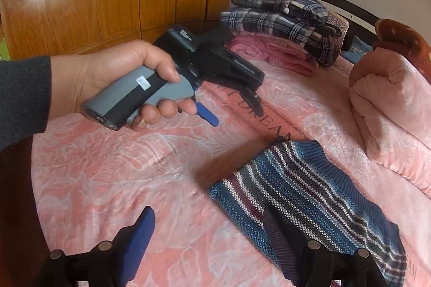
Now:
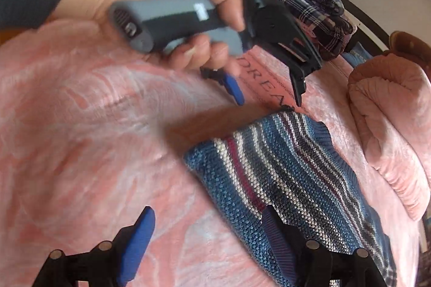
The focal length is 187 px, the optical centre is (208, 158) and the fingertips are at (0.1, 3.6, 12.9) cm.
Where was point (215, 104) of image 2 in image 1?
[225, 150]
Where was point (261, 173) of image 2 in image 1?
[256, 193]
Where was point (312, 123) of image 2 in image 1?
[302, 145]
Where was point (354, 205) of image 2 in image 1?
[339, 204]
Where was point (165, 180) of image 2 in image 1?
[199, 206]
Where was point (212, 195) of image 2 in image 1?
[226, 211]
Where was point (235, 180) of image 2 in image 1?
[239, 201]
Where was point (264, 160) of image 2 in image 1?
[258, 185]
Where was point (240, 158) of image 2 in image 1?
[241, 187]
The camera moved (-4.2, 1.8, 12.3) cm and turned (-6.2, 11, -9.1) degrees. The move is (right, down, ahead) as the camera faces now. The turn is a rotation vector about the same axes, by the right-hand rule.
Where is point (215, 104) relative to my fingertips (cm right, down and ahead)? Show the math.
In image 1: (225, 150)
Lens distortion: small
With the camera's turn undone = (225, 150) rotated by (6.2, -11, 9.1) degrees = (192, 130)
Shift in y = 130 - 104 = 26 px
Pixels from centre = 130 - 158 = -28 px
Depth = (focal length × move down - pixels from centre × move ahead) / shift = (187 × 1.8 - (-28) × 12.3) / 26 = (336.6 - (-344.4)) / 26 = 681 / 26 = 26.2 cm
Right of the camera ≈ 1.1 cm
Down from the camera ≈ -7.8 cm
Offset = (right, down, depth) - fingertips = (1.1, -7.8, 26.2) - (0.1, 3.6, 12.9) = (1.0, -11.4, 13.3) cm
Is that point where the fingertips would close? no
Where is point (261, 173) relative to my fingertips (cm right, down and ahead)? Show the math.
In image 1: (256, 193)
Lens distortion: small
With the camera's turn undone = (256, 193) rotated by (6.2, -11, 9.1) degrees = (215, 176)
Shift in x = 215 - 261 = -46 px
Pixels from centre = 215 - 208 = 7 px
Depth = (focal length × move right - pixels from centre × move ahead) / shift = (187 × (-4.2) - 7 × 12.3) / (-46) = (-785.4 - 86.1) / (-46) = -871.5 / (-46) = 18.9 cm
Right of the camera = (x - centre x) × depth / focal length = (261 - 208) × 18.9 / 187 = 5.4 cm
Down from the camera = (y - centre y) × depth / focal length = (173 - 158) × 18.9 / 187 = 1.5 cm
Offset = (right, down, depth) - fingertips = (5.4, 1.5, 18.9) - (0.1, 3.6, 12.9) = (5.3, -2.1, 6.0) cm
Is that point where the fingertips would close? no
